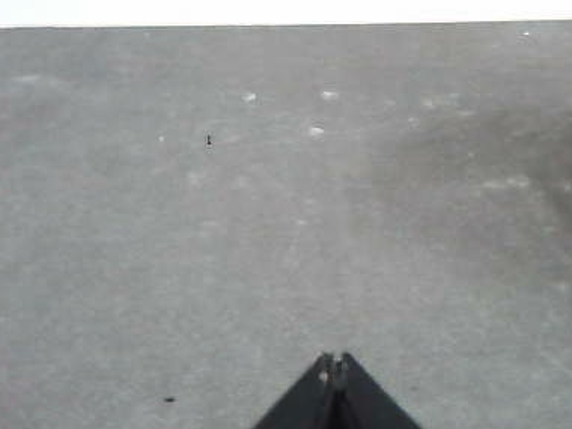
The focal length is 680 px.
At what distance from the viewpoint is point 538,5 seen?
28.91 inches

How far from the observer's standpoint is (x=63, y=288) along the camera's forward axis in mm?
338

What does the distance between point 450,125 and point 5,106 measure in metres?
0.333

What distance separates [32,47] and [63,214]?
318 millimetres

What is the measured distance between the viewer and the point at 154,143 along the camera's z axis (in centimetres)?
47.8

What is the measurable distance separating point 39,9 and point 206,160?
0.356 m

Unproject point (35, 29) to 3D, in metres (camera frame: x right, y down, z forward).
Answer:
(-0.244, -0.181, 0.700)

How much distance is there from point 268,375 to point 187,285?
0.076 meters

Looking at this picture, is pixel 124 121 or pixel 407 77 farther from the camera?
pixel 407 77

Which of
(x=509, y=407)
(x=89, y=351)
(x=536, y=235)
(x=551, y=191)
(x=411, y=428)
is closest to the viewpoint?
(x=411, y=428)

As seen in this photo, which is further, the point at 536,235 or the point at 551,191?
the point at 551,191

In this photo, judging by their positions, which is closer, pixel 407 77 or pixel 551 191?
pixel 551 191

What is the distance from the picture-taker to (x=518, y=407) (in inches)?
10.47

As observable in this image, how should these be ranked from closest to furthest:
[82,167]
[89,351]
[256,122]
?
[89,351]
[82,167]
[256,122]

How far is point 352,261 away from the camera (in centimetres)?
35.5

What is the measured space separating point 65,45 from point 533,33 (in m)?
0.456

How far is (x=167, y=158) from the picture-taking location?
457mm

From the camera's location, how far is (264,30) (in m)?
0.699

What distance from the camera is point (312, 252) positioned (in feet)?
1.189

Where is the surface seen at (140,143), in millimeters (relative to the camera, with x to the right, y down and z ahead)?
(-99, -48, 478)

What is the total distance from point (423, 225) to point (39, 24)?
0.501m

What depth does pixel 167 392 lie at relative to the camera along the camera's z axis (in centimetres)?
27.8

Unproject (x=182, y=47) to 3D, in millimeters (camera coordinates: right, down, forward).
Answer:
(-96, -157, 658)
